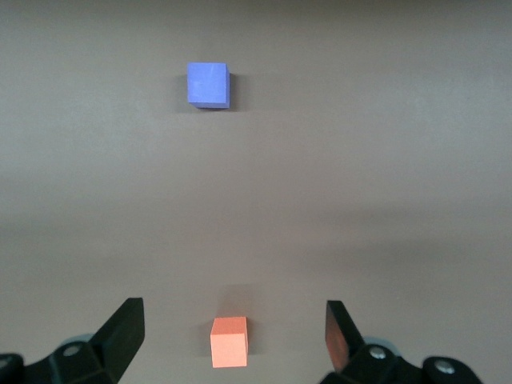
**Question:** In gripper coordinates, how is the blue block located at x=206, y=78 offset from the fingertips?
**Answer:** Left by 6.5 centimetres, then up by 19.9 centimetres, then forward by 33.5 centimetres.

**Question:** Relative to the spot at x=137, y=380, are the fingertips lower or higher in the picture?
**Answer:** Higher.

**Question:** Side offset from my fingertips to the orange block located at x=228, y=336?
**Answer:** Left by 3.8 centimetres.

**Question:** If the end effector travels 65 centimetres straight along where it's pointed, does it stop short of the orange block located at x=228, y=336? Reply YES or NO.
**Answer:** NO.

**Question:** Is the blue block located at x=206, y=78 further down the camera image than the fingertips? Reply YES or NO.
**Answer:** NO.

